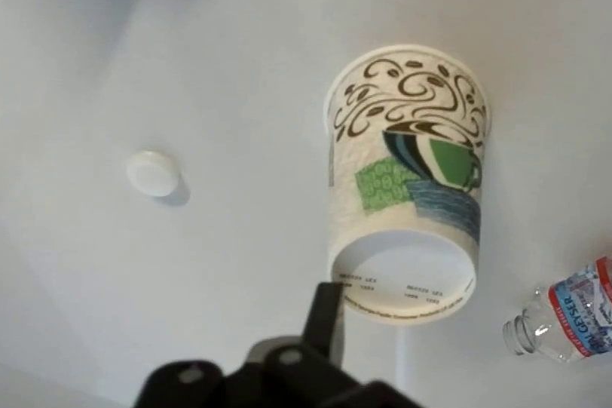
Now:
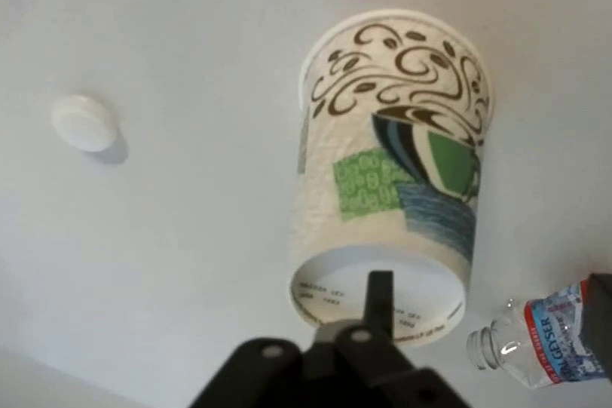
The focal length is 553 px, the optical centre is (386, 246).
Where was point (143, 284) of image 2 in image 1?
[209, 310]
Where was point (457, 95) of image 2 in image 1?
[453, 107]
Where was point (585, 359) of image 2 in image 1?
[609, 329]
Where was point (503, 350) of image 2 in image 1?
[536, 332]
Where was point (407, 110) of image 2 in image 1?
[411, 124]
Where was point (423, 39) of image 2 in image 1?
[421, 66]
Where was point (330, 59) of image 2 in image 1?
[346, 92]
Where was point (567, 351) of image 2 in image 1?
[592, 324]
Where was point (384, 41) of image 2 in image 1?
[388, 72]
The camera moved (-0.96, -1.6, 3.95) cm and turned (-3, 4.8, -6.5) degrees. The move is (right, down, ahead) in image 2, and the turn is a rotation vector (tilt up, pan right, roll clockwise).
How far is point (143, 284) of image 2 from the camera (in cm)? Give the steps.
Match in image 1: (209, 310)
Lens distortion: small
Corrected for the turn = (209, 310) rotated by (3, -4.8, 6.5) degrees = (153, 259)
Shift in y = 259 - 284 = -25 px
Pixels from centre = 259 - 246 = 13 px
Depth = (focal length * move down - pixels from centre * move ahead) / shift = (553 * (-1.6) - 13 * 3.95) / (-25) = (-884.8 - 51.35) / (-25) = -936.15 / (-25) = 37.4 cm
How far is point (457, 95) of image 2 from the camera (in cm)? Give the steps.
Match in image 1: (453, 107)
Lens distortion: small
Corrected for the turn = (453, 107) rotated by (3, -4.8, 6.5) degrees = (424, 83)
Shift in x = 424 - 457 = -33 px
Pixels from centre = 424 - 386 = 38 px
Depth = (focal length * move right - pixels from centre * move ahead) / shift = (553 * (-0.96) - 38 * 3.95) / (-33) = (-530.88 - 150.1) / (-33) = -680.98 / (-33) = 20.6 cm
